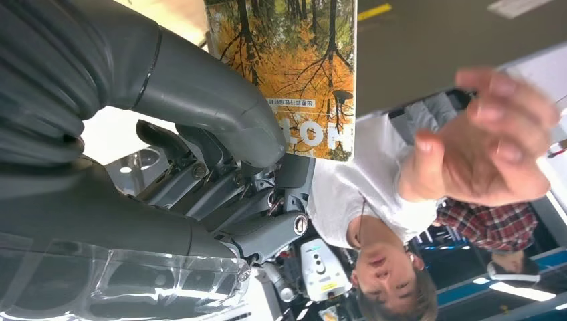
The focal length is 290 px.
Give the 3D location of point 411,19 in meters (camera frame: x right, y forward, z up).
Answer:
(0.134, 0.298, 0.152)

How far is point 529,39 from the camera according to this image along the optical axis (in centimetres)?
24.0

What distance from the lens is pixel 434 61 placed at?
0.252m

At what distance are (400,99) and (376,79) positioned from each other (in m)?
0.033

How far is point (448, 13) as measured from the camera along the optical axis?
0.945 feet

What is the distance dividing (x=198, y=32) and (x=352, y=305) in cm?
209.4

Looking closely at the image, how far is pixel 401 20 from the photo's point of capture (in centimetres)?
30.0

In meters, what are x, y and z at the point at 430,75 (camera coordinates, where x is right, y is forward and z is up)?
(0.126, 0.243, 0.076)

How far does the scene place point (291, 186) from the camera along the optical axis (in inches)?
5.48

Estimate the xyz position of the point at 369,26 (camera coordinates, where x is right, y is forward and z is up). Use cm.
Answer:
(9.3, 30.8, 14.9)

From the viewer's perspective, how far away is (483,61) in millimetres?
238

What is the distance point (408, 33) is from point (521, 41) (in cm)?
9.3

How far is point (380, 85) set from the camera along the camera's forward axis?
0.251 metres

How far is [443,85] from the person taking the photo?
234 millimetres

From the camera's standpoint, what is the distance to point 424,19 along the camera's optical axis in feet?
0.957
